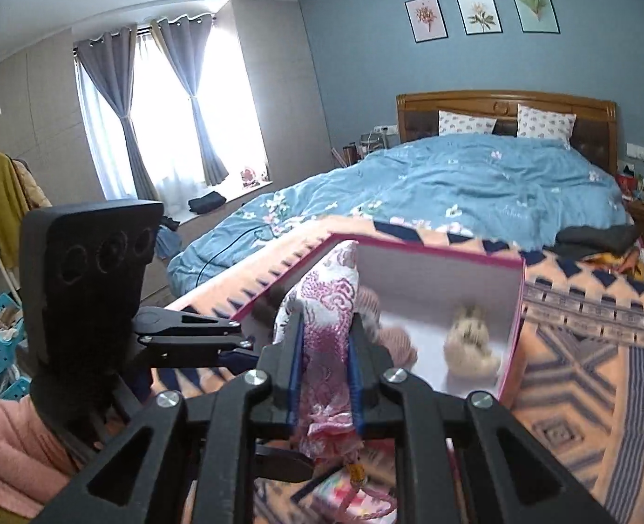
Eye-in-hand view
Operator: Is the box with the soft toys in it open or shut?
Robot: The box is open.
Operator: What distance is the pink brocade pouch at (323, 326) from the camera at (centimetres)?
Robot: Close to 11 centimetres.
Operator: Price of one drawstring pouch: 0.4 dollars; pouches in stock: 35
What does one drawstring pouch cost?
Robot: 0.4 dollars
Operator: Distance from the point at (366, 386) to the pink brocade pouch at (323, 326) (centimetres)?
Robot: I'd say 3 centimetres.
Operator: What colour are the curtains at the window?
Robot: The curtains are grey.
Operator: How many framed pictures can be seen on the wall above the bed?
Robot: Three framed pictures can be seen.
